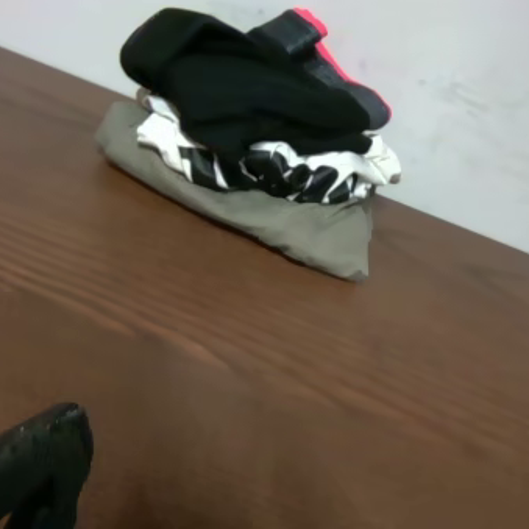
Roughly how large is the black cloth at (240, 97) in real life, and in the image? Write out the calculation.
True size ~ 19.5 cm
Opposite edges: (136, 31), (325, 152)
Apparent size = sqrt((325 - 136)**2 + (152 - 31)**2) = 224 px
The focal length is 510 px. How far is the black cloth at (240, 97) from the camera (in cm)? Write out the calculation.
Distance = focal length * true size / apparent size = 510 * 19.5 / 224 = 44.4 cm
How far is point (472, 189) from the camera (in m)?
0.616
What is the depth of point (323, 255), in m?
0.435
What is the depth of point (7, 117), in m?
0.467
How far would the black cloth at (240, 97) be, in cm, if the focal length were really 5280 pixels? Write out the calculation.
Distance = focal length * true size / apparent size = 5280 * 19.5 / 224 = 459.6 cm
